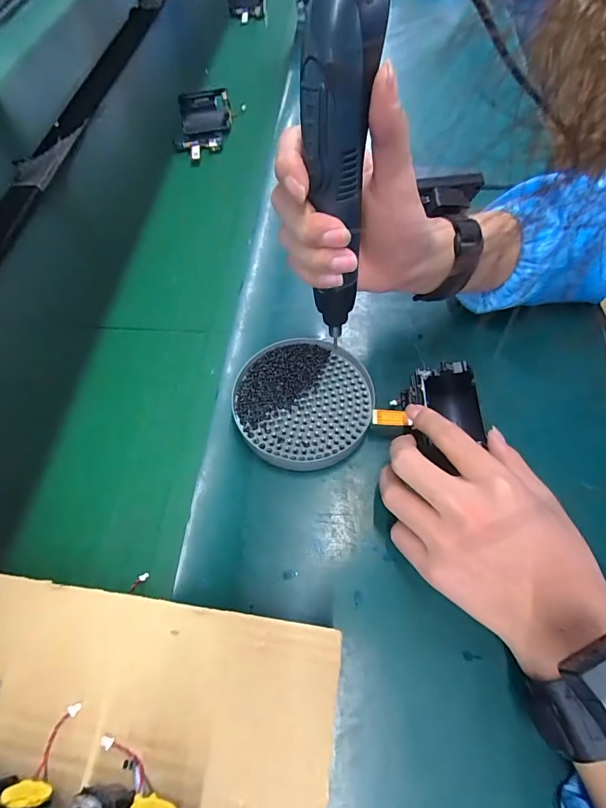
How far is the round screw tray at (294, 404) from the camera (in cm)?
34.6
